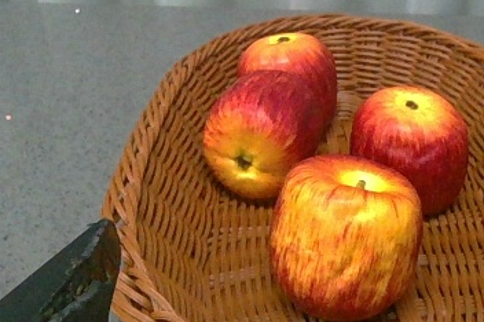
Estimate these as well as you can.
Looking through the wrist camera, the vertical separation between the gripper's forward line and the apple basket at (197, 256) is 13 cm down.
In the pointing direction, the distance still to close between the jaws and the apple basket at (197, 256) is 13 cm.
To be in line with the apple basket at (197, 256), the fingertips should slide 6 cm to the left.
